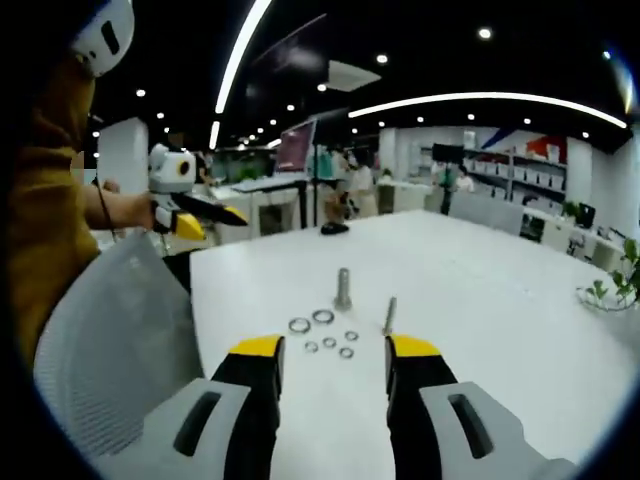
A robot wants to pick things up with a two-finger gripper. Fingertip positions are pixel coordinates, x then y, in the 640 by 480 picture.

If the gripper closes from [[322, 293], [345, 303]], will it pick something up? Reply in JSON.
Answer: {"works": false, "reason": "misses"}

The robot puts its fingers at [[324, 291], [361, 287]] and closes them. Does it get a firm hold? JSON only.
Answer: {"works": true}

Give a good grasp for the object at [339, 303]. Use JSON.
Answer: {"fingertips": [[330, 288], [356, 290]]}

